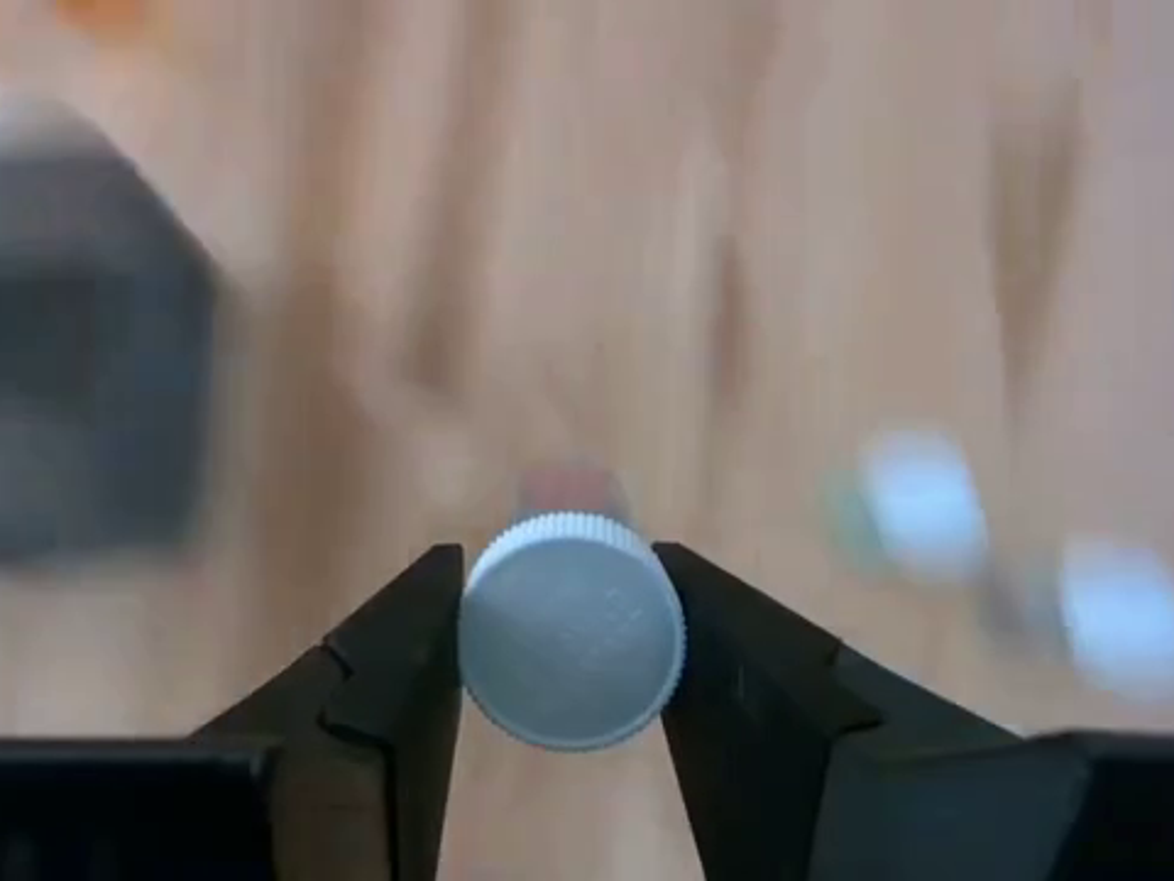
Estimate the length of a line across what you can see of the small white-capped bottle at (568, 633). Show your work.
Physical span ≈ 2.7 cm
Endpoints: (507, 529), (629, 738)
Span in pixels = √((629 − 507)² + (738 − 529)²) = 242 px
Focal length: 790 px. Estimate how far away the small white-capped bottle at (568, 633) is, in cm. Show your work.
Distance from the camera = focal length × physical span ÷ span in pixels = 790 × 2.7 ÷ 242 = 8.8 cm
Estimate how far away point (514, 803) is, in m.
0.28
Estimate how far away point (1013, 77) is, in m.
0.30
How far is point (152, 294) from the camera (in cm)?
33.2
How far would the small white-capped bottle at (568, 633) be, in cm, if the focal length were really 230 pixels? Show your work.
Distance from the camera = focal length × physical span ÷ span in pixels = 230 × 2.7 ÷ 242 = 2.6 cm
